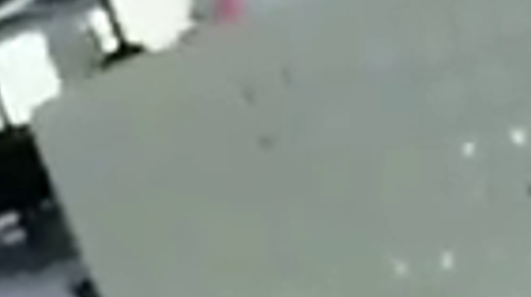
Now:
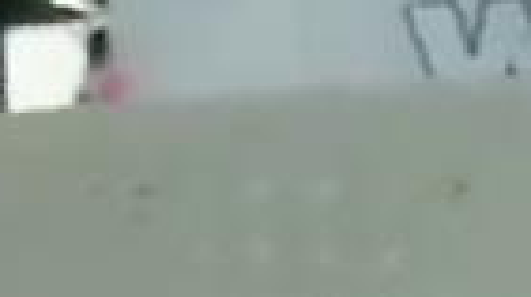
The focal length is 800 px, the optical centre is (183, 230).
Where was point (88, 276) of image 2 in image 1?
[259, 163]
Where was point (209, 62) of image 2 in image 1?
out of view
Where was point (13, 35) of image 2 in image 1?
out of view
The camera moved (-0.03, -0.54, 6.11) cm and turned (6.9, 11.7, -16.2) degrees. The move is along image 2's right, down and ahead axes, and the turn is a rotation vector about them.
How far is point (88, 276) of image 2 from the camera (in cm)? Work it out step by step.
Match in image 1: (259, 163)
Lens distortion: small
Corrected for the turn = (259, 163) rotated by (-6.9, -11.7, 16.2) degrees = (99, 259)
Shift in y = 259 - 276 = -17 px
Pixels from centre = 259 - 230 = 29 px
Depth = (focal length * move down - pixels from centre * move ahead) / shift = (800 * (-0.54) - 29 * 6.11) / (-17) = (-432 - 177.19) / (-17) = -609.19 / (-17) = 35.8 cm
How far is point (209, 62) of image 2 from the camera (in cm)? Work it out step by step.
Match in image 1: out of view, so can't triangulate
Depth: about 277.1 cm
